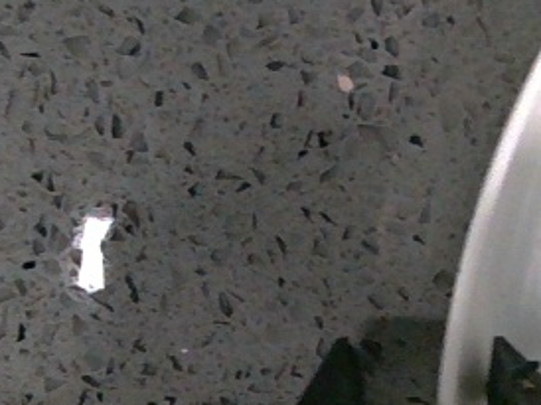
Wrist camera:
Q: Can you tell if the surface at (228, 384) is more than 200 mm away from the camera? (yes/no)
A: No.
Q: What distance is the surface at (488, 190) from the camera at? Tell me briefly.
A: The camera is 95 mm from the surface at (488, 190).
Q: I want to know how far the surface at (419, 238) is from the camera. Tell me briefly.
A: It's roughly 98 mm from the lens.
